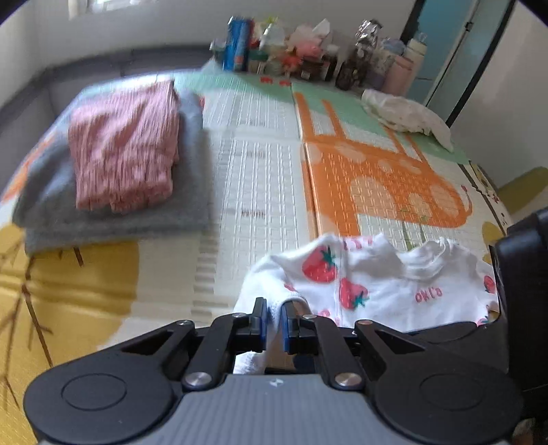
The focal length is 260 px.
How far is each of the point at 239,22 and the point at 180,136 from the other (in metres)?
0.429

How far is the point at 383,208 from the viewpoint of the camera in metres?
0.346

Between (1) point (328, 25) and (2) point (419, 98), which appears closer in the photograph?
(1) point (328, 25)

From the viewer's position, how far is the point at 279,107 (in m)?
0.472

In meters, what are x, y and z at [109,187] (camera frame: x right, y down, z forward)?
(-0.156, -0.049, 0.201)

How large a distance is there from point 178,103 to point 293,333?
355mm

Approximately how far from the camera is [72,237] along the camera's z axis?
0.224 m

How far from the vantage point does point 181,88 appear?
1.575ft

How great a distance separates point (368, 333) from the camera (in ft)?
0.276

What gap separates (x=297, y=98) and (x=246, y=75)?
6.50 inches

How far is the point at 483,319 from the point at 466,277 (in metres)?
0.073

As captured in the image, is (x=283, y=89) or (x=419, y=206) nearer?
(x=419, y=206)

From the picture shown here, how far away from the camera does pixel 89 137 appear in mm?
212

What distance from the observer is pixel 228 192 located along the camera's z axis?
12.20 inches

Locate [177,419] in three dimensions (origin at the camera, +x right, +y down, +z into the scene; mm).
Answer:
(-21, 39, 42)

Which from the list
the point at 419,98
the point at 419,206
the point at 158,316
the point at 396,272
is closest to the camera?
the point at 158,316

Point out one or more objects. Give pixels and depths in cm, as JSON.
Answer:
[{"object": "play mat", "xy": [260, 177], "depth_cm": 33.3}, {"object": "crumpled white garment", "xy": [407, 112], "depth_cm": 51.4}, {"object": "folded pink garment", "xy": [123, 147], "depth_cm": 21.6}]

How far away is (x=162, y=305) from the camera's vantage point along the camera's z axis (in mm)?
221
